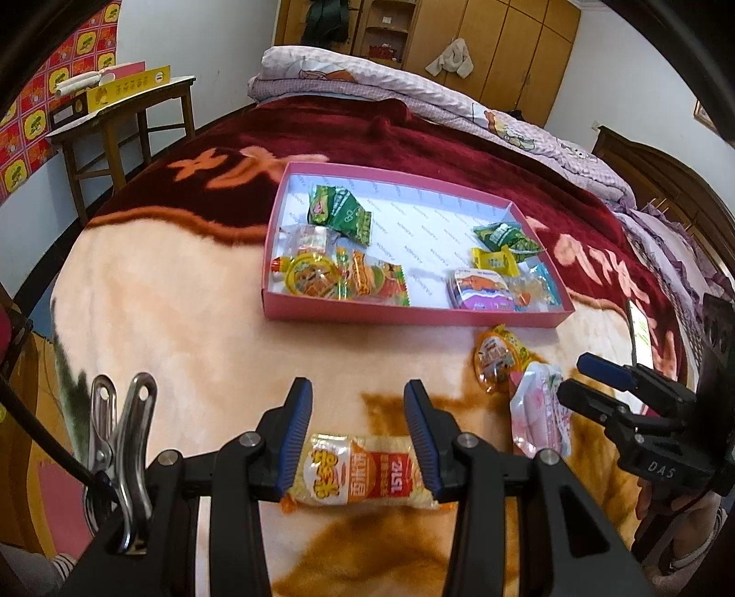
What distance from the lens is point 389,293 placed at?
195 millimetres

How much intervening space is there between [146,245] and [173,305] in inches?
3.46

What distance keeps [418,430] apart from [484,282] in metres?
0.17

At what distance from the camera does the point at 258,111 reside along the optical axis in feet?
1.84

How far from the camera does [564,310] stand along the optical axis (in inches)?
8.82

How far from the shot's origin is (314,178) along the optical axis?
0.885 ft

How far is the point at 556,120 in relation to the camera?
176.0 centimetres

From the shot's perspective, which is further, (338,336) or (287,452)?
(338,336)

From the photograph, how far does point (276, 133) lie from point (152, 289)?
387 millimetres

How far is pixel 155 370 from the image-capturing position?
15.3 centimetres

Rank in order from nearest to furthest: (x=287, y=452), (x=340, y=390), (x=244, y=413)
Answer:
(x=287, y=452), (x=244, y=413), (x=340, y=390)

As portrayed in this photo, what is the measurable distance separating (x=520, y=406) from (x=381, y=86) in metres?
1.07

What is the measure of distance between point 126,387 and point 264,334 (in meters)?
0.11

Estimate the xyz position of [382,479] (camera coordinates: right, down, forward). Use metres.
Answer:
(0.013, 0.084, 0.124)

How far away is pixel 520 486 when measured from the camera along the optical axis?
6.1 centimetres

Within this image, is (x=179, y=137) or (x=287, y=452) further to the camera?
(x=179, y=137)

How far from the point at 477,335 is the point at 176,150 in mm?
516

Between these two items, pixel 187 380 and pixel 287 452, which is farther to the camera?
pixel 187 380

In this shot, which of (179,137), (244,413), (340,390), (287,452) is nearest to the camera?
(287,452)

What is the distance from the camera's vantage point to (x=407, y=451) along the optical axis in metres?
0.14

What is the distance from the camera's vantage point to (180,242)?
0.21m

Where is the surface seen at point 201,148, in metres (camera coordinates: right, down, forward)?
(-0.246, -0.265, 0.343)

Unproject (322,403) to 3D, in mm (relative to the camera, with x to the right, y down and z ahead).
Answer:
(-20, 54, 163)
